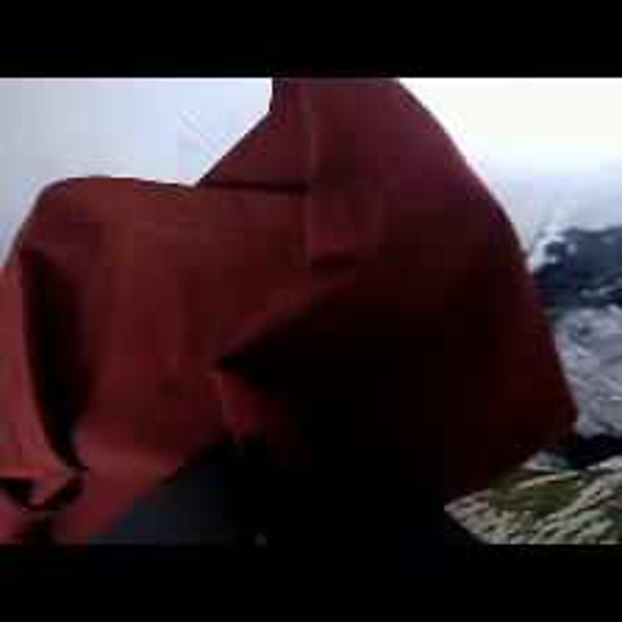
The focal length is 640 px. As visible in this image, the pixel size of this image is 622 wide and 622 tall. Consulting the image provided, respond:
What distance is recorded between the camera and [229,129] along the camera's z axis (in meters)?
0.23

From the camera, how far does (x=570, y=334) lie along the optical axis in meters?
0.19

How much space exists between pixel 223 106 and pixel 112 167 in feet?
0.23

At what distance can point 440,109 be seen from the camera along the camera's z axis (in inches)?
7.14

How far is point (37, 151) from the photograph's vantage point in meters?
0.29

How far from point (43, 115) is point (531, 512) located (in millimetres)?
256

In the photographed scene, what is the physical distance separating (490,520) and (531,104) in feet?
0.50

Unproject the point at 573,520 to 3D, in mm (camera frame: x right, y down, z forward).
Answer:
(106, 61, 224)

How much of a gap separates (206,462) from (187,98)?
151mm

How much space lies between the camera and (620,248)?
173 mm

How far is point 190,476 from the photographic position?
122 millimetres

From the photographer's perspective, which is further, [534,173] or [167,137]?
[167,137]

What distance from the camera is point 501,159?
0.18 meters

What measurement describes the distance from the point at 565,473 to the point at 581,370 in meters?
0.04

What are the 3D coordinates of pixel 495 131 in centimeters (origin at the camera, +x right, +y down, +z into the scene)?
(6.3, -5.9, 17.7)

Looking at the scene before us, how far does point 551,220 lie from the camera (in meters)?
0.18

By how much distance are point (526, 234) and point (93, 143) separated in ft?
0.59

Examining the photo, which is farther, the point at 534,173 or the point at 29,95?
the point at 29,95

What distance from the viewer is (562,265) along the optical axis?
183mm

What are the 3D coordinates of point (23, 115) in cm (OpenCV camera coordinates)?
(-11.0, -10.3, 28.4)
